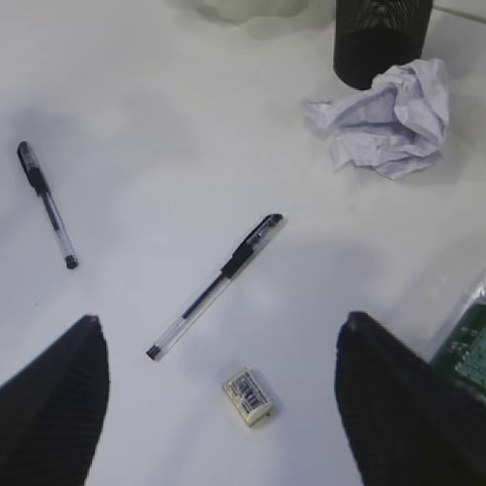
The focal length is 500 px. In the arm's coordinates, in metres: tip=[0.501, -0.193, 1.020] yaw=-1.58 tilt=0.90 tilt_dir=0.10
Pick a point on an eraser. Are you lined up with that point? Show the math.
Eraser: pixel (247, 396)
Spot straight below the gripper: (263, 419)
Offset right in the image ~ -0.009 m
Offset up in the image ~ 0.014 m
Image right, in the arm's axes = (cos(yaw), sin(yaw)) = (cos(-1.58), sin(-1.58)) = (-0.009, -1.000)
Image up, in the arm's axes = (-sin(yaw), cos(yaw)) = (1.000, -0.009)
Move = offset right * image right + offset up * image up = -0.009 * (-0.009, -1.000) + 0.014 * (1.000, -0.009) = (0.014, 0.009) m
Goal = tip + move = (0.501, -0.193) + (0.014, 0.009) = (0.515, -0.184) m
Length of the move = sqrt(0.014**2 + 0.009**2) = 0.017 m
Lined up (within 0.02 m)? 0.017 < 0.02, so yes
